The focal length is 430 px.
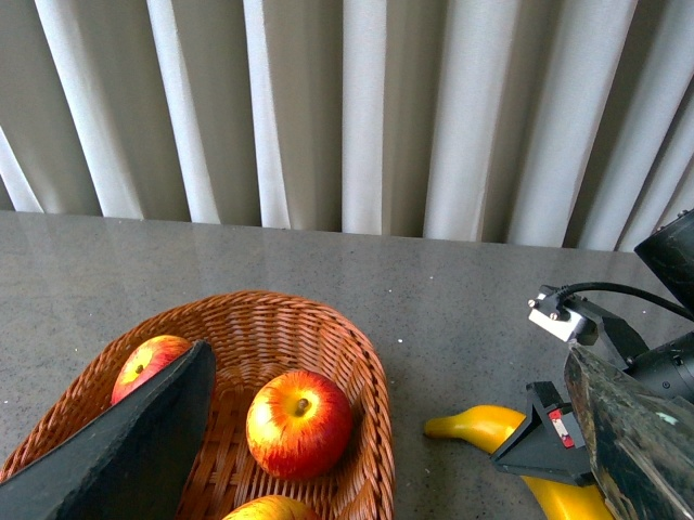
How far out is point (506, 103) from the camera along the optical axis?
0.561 meters

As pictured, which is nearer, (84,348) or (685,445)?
(685,445)

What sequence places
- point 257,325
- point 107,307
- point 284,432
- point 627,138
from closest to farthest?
point 284,432 < point 257,325 < point 107,307 < point 627,138

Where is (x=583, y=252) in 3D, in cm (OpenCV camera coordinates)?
(35.3, -1.8, 63.7)

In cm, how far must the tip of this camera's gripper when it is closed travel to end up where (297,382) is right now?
21.7

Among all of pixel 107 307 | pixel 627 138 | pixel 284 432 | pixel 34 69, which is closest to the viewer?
pixel 284 432

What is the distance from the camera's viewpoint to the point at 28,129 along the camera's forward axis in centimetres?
64.7

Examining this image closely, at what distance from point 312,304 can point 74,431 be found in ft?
0.676

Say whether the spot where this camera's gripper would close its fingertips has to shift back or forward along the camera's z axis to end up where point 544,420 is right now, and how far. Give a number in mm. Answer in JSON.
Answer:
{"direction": "forward", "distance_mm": 147}

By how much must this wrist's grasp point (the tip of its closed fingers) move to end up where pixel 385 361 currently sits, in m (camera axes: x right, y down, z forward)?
(0.031, 0.077, 0.339)

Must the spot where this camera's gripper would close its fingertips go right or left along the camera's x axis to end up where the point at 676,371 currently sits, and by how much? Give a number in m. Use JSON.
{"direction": "right", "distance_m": 0.152}

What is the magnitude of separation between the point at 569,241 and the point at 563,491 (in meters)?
0.493

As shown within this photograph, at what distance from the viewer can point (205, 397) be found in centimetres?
9.4

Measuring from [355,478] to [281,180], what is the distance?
438mm

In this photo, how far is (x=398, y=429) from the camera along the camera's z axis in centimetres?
37.1

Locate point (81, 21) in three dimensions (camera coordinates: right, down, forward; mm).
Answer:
(-333, -308, 541)

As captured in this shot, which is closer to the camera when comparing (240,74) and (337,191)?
(240,74)

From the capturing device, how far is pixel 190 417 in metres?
0.086

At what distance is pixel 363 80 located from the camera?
0.535 m

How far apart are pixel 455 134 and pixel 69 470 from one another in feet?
1.930

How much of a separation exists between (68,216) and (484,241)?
699 millimetres

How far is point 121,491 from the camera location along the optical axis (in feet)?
0.217

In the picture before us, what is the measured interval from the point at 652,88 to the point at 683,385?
0.479m

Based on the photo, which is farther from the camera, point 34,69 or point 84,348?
point 34,69

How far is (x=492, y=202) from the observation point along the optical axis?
64.8 centimetres

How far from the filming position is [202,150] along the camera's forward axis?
0.611 metres

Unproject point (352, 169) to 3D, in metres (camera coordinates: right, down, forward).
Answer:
(0.010, -0.135, 0.611)
